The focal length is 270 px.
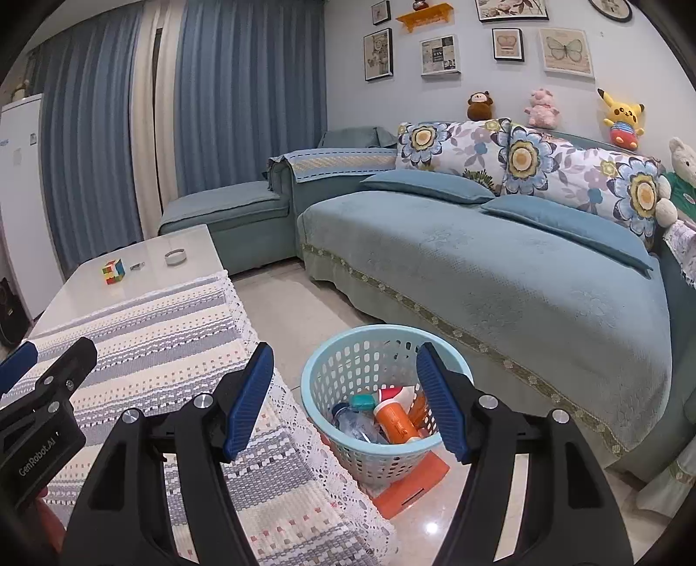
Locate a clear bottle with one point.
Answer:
(348,420)

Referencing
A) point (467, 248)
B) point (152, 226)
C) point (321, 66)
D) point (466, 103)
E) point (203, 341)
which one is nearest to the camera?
point (203, 341)

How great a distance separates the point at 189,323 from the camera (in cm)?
40.8

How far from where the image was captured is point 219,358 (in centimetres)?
33.6

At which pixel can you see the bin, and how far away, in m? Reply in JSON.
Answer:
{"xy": [335, 370], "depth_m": 0.486}

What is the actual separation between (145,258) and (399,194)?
1.066 m

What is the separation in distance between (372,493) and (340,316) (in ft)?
2.476

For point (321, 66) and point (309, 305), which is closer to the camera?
point (309, 305)

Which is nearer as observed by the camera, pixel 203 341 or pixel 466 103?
pixel 203 341

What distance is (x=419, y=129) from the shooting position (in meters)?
1.253

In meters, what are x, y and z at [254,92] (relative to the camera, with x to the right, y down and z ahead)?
(-0.834, -1.697, 1.839)

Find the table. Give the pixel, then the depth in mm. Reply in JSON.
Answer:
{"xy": [131, 283], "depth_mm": 572}

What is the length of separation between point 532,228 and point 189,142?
7.858ft

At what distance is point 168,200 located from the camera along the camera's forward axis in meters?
1.826

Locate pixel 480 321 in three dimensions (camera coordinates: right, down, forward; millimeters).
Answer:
(332, 95, 609)

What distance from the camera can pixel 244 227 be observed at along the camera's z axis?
4.283 ft

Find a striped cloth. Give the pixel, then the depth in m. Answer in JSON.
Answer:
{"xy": [183, 348], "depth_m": 0.351}

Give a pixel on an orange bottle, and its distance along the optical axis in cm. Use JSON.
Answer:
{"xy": [394, 420], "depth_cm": 44.2}

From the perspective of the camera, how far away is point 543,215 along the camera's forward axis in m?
0.700

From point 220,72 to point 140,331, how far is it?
7.788 feet

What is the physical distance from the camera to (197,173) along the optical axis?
1.885 meters

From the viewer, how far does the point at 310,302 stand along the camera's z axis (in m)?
1.209
